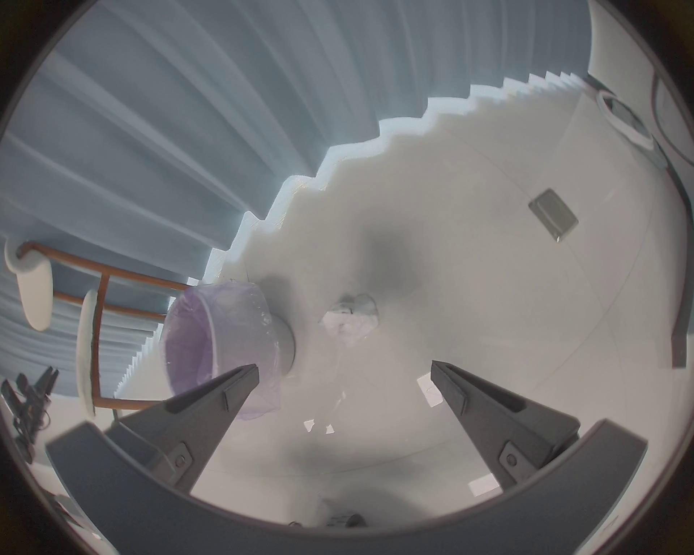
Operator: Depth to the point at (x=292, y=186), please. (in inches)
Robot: 24.2 inches.
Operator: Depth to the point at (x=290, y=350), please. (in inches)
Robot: 17.0 inches.
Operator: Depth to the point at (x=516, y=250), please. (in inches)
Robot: 12.9 inches.
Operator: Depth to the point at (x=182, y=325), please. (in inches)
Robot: 11.6 inches.
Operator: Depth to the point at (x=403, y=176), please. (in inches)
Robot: 18.7 inches.
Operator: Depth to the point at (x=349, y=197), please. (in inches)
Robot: 20.4 inches.
